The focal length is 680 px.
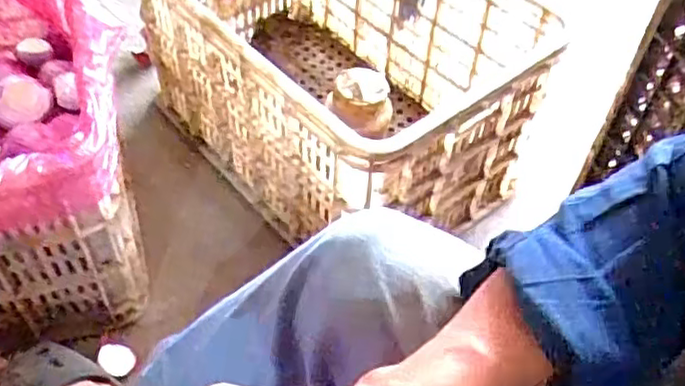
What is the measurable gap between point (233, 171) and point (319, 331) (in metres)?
0.607

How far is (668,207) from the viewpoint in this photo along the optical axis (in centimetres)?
33.3

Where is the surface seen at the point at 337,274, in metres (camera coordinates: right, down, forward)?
(-0.003, 0.050, 0.423)

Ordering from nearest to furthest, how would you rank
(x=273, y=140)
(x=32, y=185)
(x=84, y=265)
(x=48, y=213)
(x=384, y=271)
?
(x=384, y=271) < (x=32, y=185) < (x=48, y=213) < (x=84, y=265) < (x=273, y=140)

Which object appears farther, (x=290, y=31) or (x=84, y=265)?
(x=290, y=31)

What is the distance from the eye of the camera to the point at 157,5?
907 millimetres

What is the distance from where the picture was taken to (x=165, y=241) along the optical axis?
96.2cm

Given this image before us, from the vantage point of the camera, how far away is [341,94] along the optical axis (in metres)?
0.831

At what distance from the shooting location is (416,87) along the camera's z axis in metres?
1.115

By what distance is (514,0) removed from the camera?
2.900 feet

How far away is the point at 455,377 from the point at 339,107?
570mm

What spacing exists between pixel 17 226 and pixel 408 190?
409mm

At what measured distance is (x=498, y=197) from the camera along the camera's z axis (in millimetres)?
998

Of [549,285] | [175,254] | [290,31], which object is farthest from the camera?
[290,31]

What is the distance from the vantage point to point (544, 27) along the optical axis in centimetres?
85.6

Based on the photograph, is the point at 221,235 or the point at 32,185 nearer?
the point at 32,185

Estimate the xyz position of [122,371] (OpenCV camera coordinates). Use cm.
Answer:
(-25.8, 20.8, 80.6)

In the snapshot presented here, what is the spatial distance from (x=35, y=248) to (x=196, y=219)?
0.291m

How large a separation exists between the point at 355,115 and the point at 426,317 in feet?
1.587

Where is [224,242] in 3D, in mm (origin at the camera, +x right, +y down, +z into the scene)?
(-170, 71, 982)

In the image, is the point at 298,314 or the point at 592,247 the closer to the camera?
the point at 592,247

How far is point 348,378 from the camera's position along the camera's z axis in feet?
1.390

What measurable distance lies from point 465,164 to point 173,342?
0.407m
